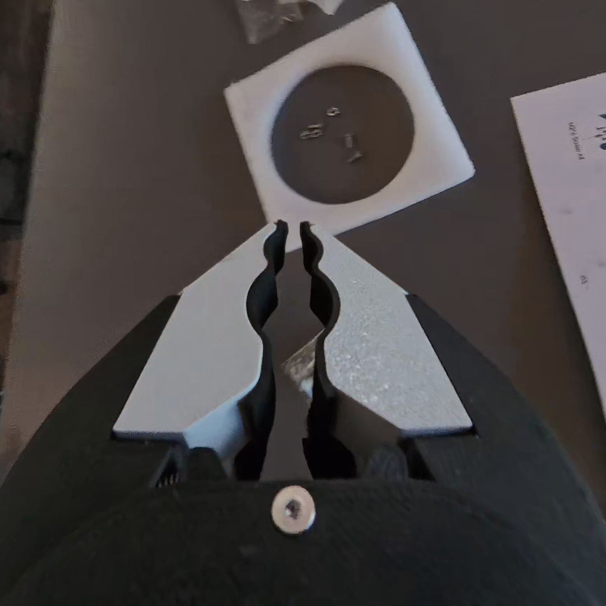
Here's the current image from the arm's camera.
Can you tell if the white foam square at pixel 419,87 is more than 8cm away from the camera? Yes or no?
Yes.

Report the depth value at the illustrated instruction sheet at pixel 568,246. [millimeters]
Approximately 183mm.

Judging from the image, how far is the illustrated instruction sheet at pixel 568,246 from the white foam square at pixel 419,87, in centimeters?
Approximately 11.6cm.

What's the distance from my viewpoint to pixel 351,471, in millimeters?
Approximately 217mm.

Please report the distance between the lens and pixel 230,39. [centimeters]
Approximately 23.3cm.

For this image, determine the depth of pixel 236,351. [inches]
Approximately 3.2in.

